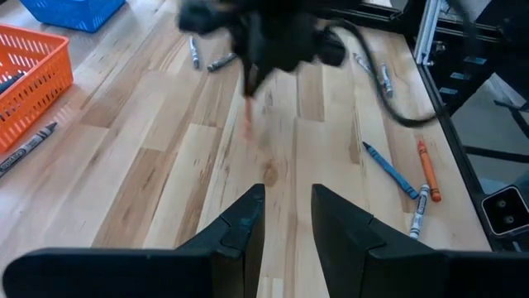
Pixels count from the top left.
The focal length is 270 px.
A stop to keep the grey crayon near (45, 132) from being shoved away by the gripper should go on which side of the grey crayon near (45, 132), left or right, in the camera's view?
1: right 2: left
2: left
If an outpainting tool extended the scene outward past the small blue crayon near (397, 177), away from the grey crayon near (45, 132), which border would grow, right or left?
1: right 2: left
1: right
Scanning the camera image from right to left, does the small blue crayon near (397, 177) show up later than the gripper?
1: no 2: yes
1: no
Cropping slivers off the image's upper edge, which object is lost sooner, the grey crayon near (45, 132) or the small blue crayon near (397, 177)?
1: the small blue crayon 2: the grey crayon
2: the grey crayon
After spinning the image half a turn, is the orange basket near (34, 50) on the right-hand side?
1: no 2: yes
2: yes
